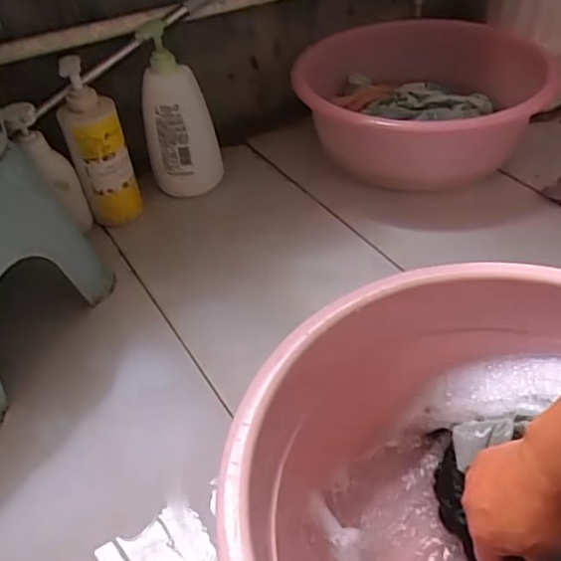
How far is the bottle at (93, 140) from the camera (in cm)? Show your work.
Edge pixels: (66, 55), (122, 225)
Physical span ≈ 25.6 cm
Span in pixels = √((122 − 66)² + (225 − 55)²) = 179 px
Focal length ≈ 590 px
Distance from the camera = focal length × physical span / span in pixels = 590 × 25.6 / 179 = 84.4 cm
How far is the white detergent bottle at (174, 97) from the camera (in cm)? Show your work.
Edge pixels: (152, 21), (196, 196)
Physical span ≈ 27.4 cm
Span in pixels = √((196 − 152)² + (196 − 21)²) = 180 px
Distance from the camera = focal length × physical span / span in pixels = 590 × 27.4 / 180 = 89.8 cm
